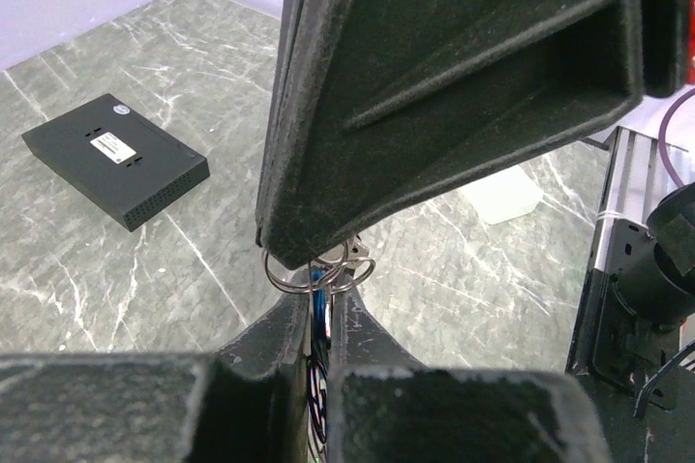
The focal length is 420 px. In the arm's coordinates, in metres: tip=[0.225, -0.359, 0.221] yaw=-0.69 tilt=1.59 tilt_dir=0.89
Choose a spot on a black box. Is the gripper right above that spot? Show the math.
Black box: pixel (105, 148)
Going straight down, the gripper lands at: (307, 436)
Offset right in the image ≈ -0.221 m
Offset up in the image ≈ 0.248 m
Image right, in the arm's axes = (cos(yaw), sin(yaw)) = (cos(-0.69), sin(-0.69)) = (0.771, -0.637)
Image up, in the arm's axes = (-sin(yaw), cos(yaw)) = (0.637, 0.771)
Move = offset right × image right + offset up × image up = -0.221 × (0.771, -0.637) + 0.248 × (0.637, 0.771) = (-0.012, 0.332) m
Target = tip + move = (0.225, -0.359) + (-0.012, 0.332) = (0.213, -0.027) m
Distance to move = √((-0.012)² + 0.332²) = 0.332 m
Lined up (within 0.02 m)? 0.332 ≥ 0.02, so no
